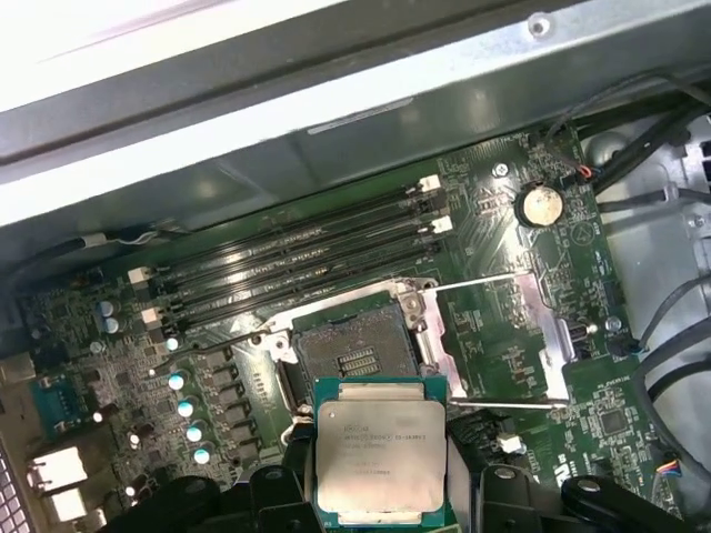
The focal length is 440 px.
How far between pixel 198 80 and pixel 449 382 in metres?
0.188

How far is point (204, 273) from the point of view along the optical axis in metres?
0.228

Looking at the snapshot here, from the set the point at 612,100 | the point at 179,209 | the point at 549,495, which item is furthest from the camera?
the point at 612,100

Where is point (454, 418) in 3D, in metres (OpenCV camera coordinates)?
(0.054, 0.078, 0.236)

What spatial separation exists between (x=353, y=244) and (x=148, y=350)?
12.3 centimetres

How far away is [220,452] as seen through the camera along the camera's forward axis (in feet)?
0.777

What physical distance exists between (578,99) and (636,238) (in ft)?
0.308

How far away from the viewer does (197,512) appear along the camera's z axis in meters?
0.099

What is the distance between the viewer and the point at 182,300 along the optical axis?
22.8 cm

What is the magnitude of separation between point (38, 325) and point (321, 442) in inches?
6.98

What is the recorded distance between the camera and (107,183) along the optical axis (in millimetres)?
79

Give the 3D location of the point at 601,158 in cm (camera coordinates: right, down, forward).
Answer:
(13.7, -6.4, 24.1)

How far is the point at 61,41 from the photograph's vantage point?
24.0 cm

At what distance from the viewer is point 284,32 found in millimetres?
75

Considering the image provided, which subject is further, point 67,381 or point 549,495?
point 67,381

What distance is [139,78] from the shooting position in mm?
76
